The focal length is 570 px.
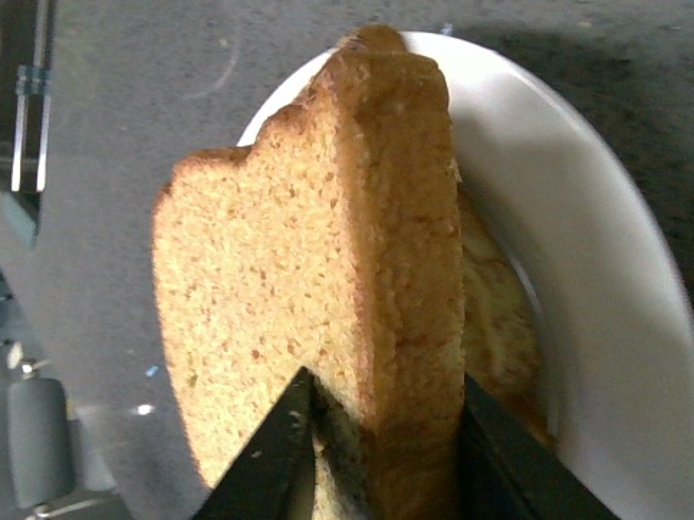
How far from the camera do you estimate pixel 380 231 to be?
3.03 inches

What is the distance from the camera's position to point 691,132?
131 mm

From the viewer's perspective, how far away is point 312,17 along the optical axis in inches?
9.69

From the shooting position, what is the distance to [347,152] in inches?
3.03

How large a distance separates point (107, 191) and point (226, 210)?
1.301 ft

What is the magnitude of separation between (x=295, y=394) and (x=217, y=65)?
0.899 feet

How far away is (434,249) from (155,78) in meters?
0.37

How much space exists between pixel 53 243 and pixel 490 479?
26.16 inches

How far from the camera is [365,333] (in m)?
0.08

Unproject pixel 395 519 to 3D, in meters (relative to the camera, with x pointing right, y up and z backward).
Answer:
(0.007, -0.037, -0.082)

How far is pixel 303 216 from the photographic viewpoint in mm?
91

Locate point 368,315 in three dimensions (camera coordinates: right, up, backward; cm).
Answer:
(0.3, -0.7, -7.8)

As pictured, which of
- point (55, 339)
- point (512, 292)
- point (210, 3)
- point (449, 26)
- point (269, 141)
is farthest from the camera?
point (55, 339)

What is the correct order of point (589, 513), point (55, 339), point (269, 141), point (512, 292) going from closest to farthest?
point (589, 513)
point (269, 141)
point (512, 292)
point (55, 339)

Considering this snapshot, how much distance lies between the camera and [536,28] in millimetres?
161

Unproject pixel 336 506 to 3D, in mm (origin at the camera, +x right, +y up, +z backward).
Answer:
(-2, -39, -92)

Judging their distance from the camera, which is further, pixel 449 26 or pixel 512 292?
pixel 449 26

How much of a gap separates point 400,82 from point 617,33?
0.313 ft

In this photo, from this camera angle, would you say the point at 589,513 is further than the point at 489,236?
No

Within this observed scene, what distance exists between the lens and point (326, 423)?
91mm

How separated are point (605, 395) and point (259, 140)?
8.9 centimetres

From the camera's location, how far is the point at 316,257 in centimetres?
8.8

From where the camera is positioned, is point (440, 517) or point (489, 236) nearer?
point (440, 517)
